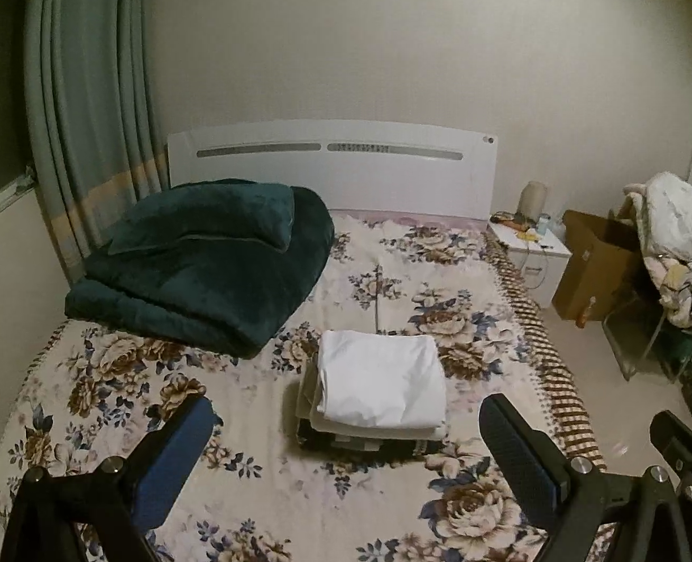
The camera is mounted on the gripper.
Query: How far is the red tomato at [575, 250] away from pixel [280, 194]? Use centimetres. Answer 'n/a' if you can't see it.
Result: n/a
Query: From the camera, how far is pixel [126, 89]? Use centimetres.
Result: It's about 130 cm away.
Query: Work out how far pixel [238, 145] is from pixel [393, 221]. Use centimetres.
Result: Around 103 cm, point to point.
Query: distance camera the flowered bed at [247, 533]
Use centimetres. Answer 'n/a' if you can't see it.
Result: About 52 cm from the camera.
